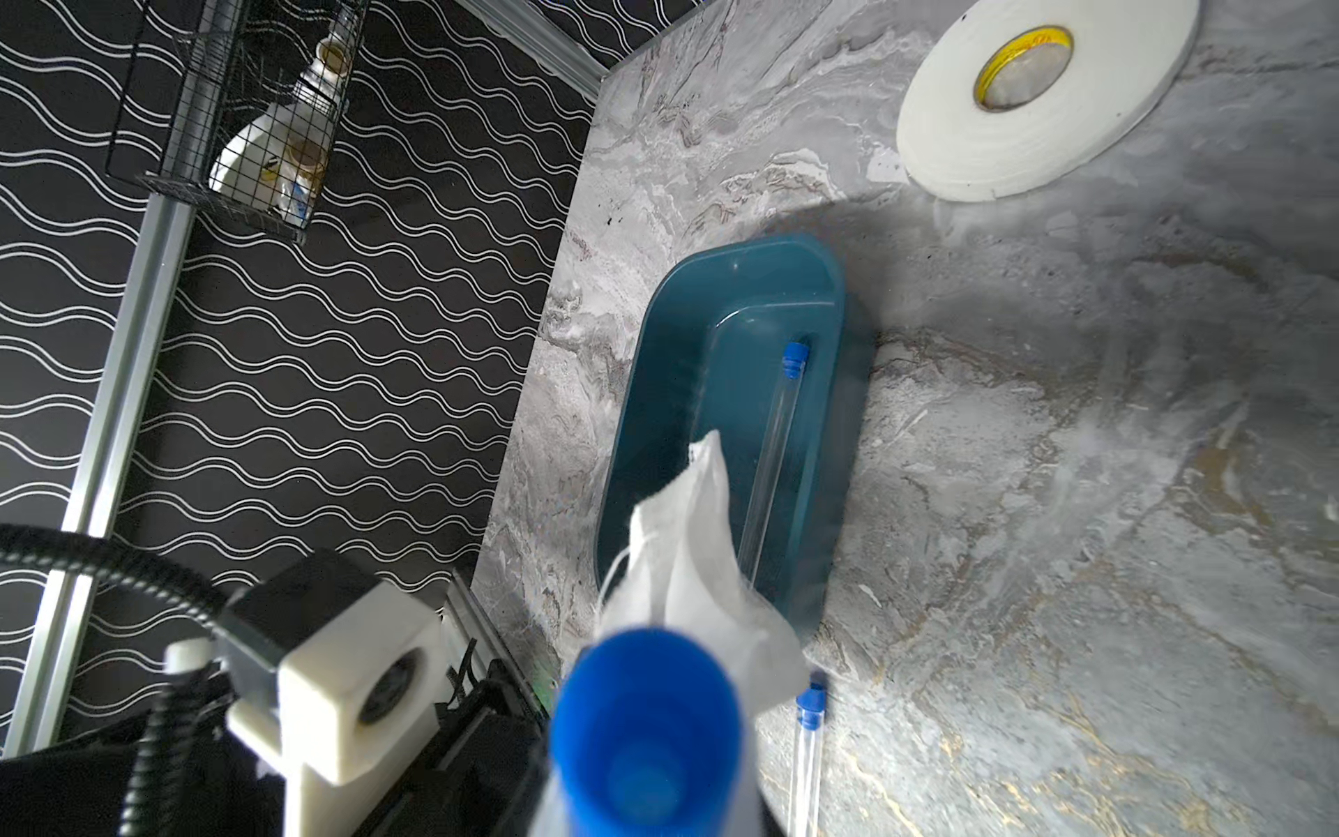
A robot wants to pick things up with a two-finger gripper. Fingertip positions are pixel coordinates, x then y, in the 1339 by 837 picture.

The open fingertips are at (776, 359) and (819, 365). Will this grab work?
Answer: Yes

